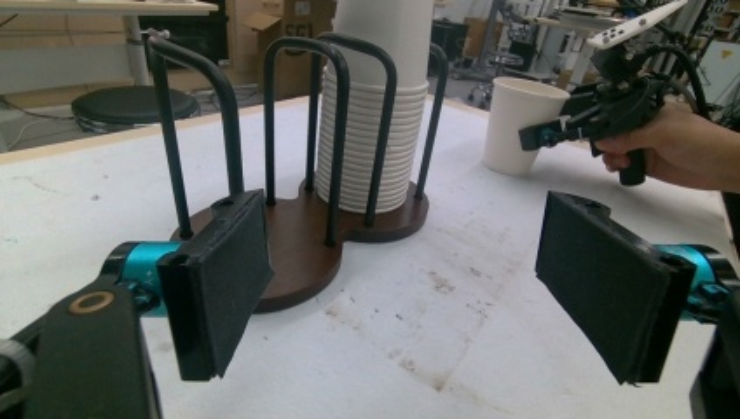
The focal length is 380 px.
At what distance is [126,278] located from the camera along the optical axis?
0.08 m

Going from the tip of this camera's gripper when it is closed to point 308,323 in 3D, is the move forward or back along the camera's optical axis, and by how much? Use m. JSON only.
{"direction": "forward", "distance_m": 0.093}

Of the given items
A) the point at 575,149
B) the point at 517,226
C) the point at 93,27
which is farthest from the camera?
the point at 93,27

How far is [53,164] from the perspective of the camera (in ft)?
1.03

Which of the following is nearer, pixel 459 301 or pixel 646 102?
pixel 459 301

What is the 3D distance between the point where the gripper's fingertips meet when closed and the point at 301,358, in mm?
109

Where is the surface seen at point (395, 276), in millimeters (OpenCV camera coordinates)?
(16, 44, 249)

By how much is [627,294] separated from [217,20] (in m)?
3.01

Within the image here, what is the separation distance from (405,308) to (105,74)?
2.14 m

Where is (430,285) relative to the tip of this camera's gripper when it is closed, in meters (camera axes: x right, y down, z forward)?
(0.029, 0.042, 0.132)

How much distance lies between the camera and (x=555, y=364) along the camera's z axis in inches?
8.02

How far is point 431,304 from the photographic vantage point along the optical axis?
0.23m

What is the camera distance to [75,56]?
1.70 m

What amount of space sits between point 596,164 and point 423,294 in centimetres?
37.5

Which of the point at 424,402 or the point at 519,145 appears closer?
the point at 424,402

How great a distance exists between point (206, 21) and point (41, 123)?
3.951ft

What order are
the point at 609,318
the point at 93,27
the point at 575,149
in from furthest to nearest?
the point at 93,27 → the point at 575,149 → the point at 609,318

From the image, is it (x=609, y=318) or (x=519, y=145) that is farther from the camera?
(x=519, y=145)

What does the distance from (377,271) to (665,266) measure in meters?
0.19

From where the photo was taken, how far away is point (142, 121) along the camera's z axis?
99.8 cm

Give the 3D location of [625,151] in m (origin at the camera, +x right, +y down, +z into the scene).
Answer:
(0.251, -0.058, 0.370)

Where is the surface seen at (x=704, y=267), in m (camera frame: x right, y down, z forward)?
(0.066, 0.012, 0.074)

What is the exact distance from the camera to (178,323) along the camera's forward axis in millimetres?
69

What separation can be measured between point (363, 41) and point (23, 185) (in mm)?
277

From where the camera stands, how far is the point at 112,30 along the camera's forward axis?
1.76 metres

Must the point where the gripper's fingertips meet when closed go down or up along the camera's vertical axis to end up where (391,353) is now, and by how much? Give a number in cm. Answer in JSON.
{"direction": "down", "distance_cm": 6.7}

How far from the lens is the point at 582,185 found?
0.42 meters
